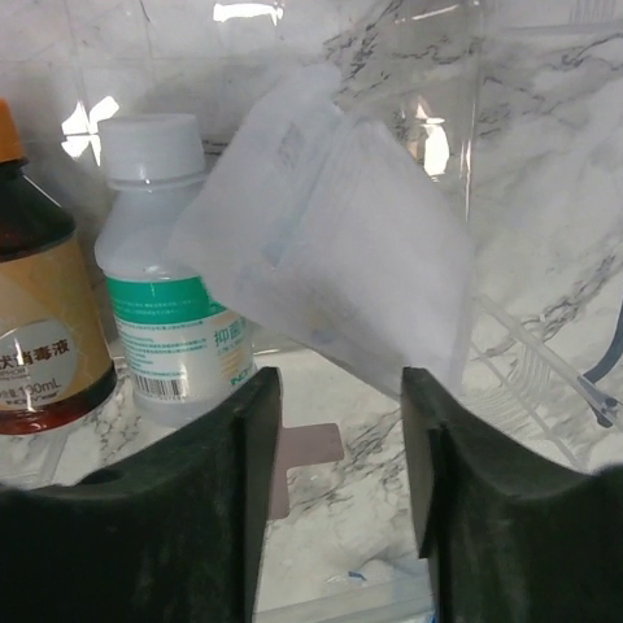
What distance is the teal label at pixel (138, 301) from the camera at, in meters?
0.155 m.
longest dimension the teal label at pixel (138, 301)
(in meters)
0.032 m.
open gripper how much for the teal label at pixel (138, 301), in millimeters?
14 mm.
